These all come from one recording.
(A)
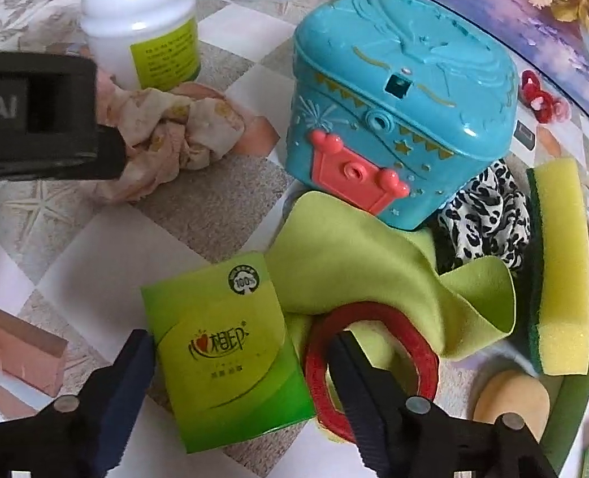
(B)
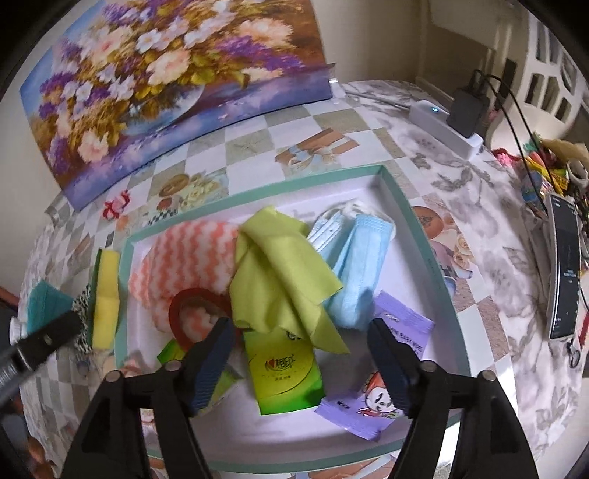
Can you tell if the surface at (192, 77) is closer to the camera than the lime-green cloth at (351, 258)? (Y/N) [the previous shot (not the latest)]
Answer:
N
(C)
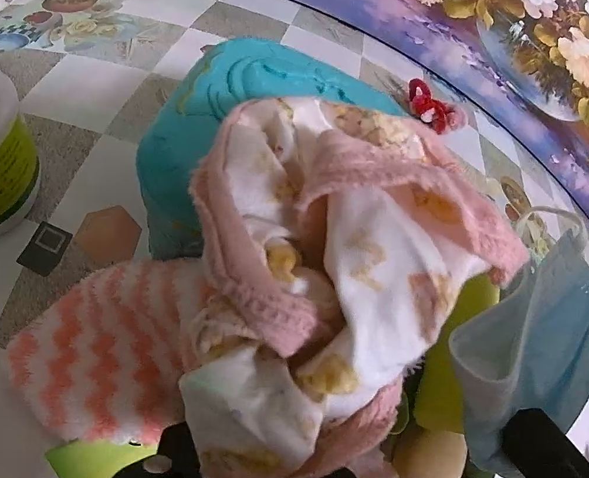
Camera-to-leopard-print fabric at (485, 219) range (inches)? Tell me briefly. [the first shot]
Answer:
Roughly 5.3 inches.
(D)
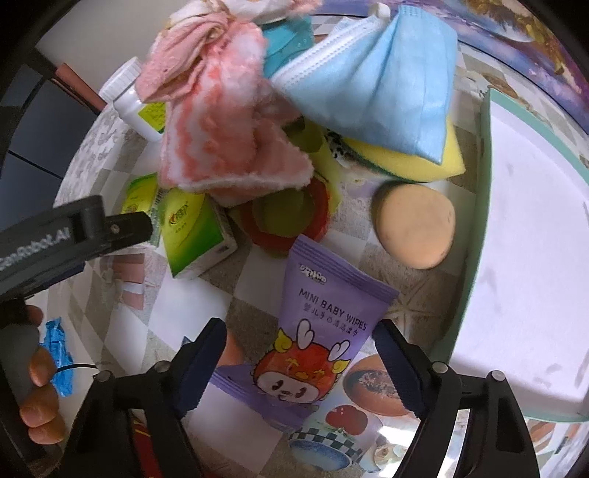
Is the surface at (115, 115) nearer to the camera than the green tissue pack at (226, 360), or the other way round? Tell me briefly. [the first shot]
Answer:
Going with the green tissue pack at (226, 360).
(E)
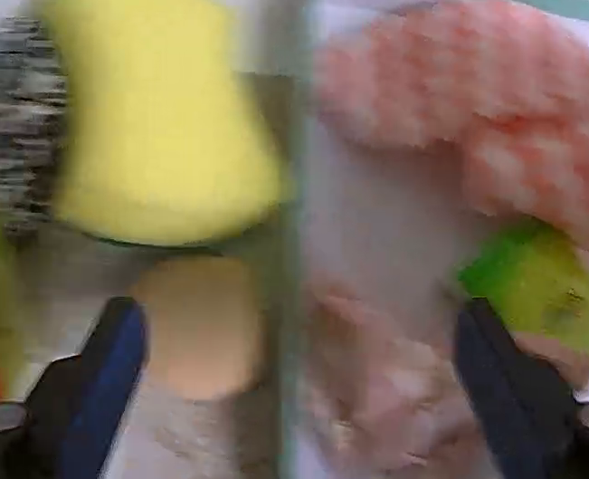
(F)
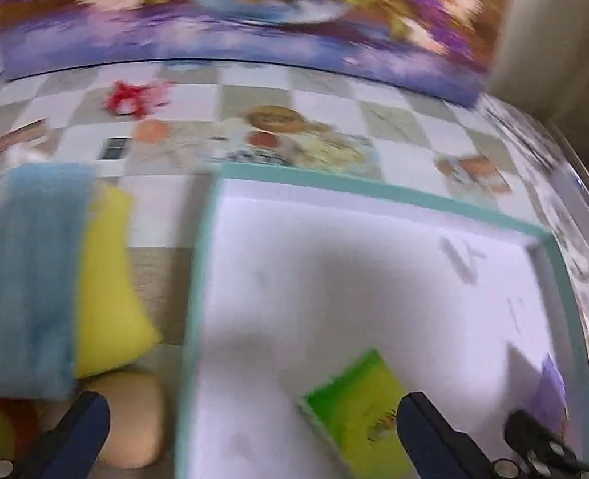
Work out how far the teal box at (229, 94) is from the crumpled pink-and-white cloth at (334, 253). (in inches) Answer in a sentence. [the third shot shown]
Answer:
That's roughly 2.4 inches.
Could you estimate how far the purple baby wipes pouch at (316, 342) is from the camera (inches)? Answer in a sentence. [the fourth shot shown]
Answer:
I'd estimate 3.7 inches.
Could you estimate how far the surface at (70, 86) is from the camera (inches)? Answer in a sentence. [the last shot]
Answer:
I'd say 11.2 inches.
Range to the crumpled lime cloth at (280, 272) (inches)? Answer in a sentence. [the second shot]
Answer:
I'd estimate 5.8 inches.
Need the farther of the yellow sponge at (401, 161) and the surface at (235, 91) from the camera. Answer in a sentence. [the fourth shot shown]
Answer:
That would be the yellow sponge at (401, 161).
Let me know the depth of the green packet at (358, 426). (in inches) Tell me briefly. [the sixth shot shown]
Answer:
About 5.7 inches.
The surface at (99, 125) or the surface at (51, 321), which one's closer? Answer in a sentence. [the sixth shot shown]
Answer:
That would be the surface at (51, 321).
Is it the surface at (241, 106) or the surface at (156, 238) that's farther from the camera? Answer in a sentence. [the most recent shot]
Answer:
The more distant is the surface at (241, 106).
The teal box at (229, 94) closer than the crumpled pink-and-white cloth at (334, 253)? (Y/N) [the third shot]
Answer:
N
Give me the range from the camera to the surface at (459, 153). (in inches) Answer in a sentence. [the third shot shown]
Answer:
Its depth is about 11.1 inches.
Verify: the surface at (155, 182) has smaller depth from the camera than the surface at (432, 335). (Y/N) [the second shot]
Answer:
N
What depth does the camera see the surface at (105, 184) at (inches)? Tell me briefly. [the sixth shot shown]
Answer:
6.6 inches or so.
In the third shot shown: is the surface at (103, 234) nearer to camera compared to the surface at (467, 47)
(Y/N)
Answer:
Y
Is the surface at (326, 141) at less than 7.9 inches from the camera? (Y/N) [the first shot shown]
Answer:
Y
